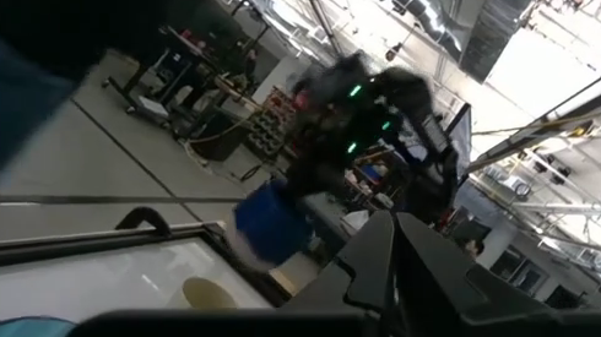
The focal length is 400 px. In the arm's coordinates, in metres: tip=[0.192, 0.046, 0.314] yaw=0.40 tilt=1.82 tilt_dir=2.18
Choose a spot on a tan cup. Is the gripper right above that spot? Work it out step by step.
Tan cup: pixel (200, 294)
Spot straight below the gripper: below the picture
Gap right in the picture ~ -0.059 m
Gap up in the picture ~ 0.318 m
Picture right, in the arm's axes = (cos(yaw), sin(yaw)) = (cos(0.40), sin(0.40)) = (0.921, 0.389)
Picture up, in the arm's axes = (-sin(yaw), cos(yaw)) = (-0.389, 0.921)
Move = gap right * picture right + gap up * picture up = -0.059 * (0.921, 0.389) + 0.318 * (-0.389, 0.921) = (-0.178, 0.270) m
Goal = tip + move = (0.192, 0.046) + (-0.178, 0.270) = (0.014, 0.316) m
Length of the move = sqrt((-0.178)**2 + 0.270**2) = 0.323 m
Lined up (within 0.02 m)? 0.323 >= 0.02, so no
